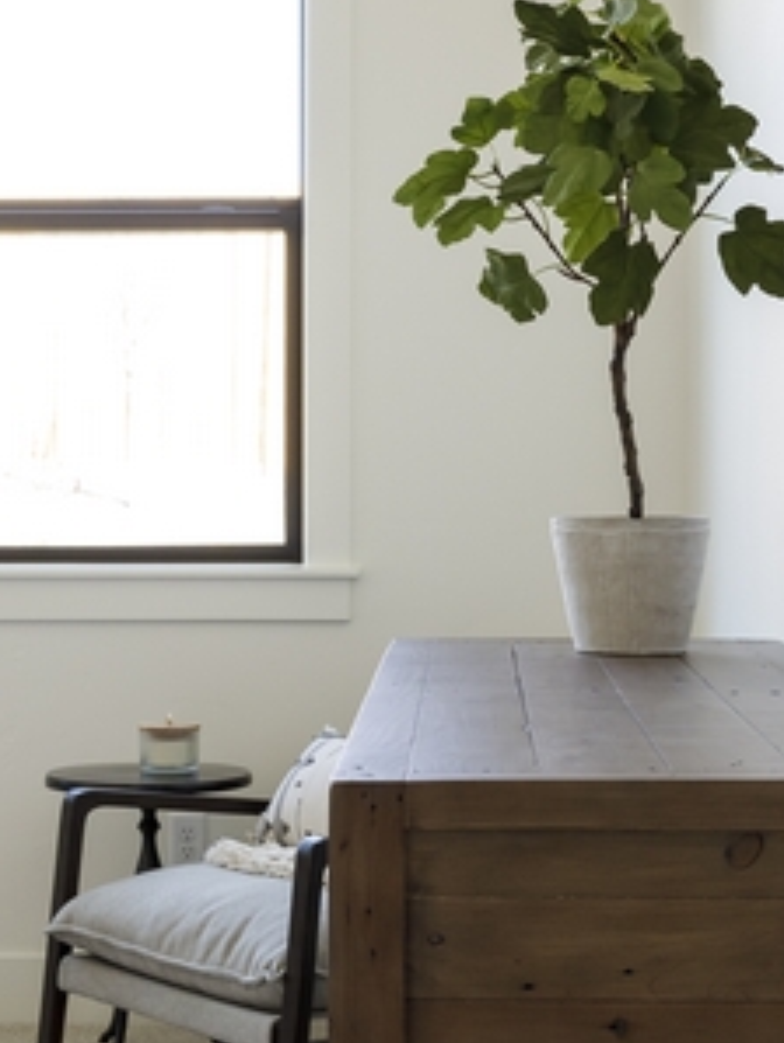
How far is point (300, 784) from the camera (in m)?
3.95
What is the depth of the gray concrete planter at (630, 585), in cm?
276.6
